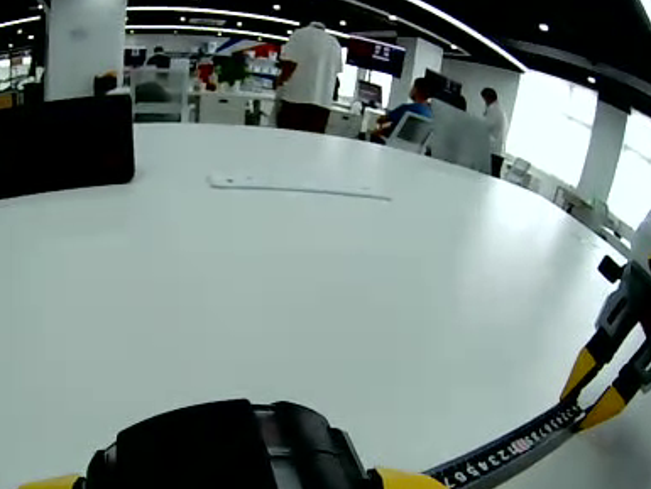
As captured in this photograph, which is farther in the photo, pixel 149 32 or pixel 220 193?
pixel 149 32

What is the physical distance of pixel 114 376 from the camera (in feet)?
0.513

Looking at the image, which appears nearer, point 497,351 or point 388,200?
point 497,351

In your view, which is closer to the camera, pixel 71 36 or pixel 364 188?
pixel 364 188

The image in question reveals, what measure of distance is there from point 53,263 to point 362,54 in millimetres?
4957

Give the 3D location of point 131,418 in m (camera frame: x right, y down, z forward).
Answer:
(-0.092, 0.083, 0.138)

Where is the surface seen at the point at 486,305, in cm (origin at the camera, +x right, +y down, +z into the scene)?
(16.7, 5.5, 33.7)

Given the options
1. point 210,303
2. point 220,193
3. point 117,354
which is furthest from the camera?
point 220,193

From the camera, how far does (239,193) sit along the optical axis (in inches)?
17.19

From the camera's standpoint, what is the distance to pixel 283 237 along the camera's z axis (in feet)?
1.149

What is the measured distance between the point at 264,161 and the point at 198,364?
47.5 centimetres

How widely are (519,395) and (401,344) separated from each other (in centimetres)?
10.8

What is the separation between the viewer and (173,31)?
5502 millimetres

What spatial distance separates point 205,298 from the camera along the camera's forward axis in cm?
23.7

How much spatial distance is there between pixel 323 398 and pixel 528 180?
5.734m

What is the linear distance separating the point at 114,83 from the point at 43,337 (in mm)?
5029

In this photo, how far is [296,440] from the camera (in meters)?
0.074

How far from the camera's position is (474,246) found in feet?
1.593

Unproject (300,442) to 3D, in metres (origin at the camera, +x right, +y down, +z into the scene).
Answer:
(-0.004, 0.046, 0.075)

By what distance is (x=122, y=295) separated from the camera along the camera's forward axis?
21.6 centimetres

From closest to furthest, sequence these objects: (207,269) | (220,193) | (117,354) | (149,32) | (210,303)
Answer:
1. (117,354)
2. (210,303)
3. (207,269)
4. (220,193)
5. (149,32)

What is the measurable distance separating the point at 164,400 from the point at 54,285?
13.7 cm

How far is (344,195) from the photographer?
530 millimetres
